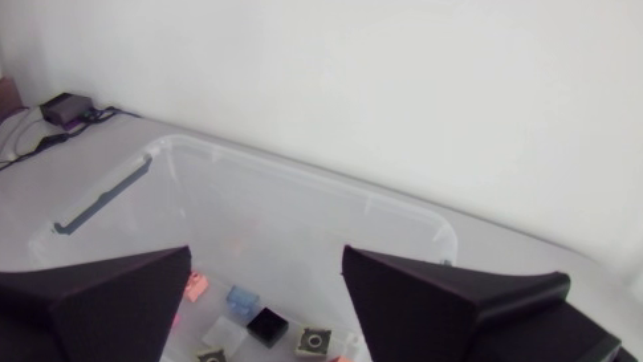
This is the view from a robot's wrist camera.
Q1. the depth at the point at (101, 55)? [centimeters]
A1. 61.1 cm

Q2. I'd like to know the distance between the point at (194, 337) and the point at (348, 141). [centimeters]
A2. 37.4 cm

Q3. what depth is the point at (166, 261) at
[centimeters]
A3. 8.3 cm

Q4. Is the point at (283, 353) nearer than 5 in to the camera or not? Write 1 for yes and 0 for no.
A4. 0

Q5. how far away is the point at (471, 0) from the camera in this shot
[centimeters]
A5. 30.0 cm

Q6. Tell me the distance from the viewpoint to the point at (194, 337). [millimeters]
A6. 282 mm

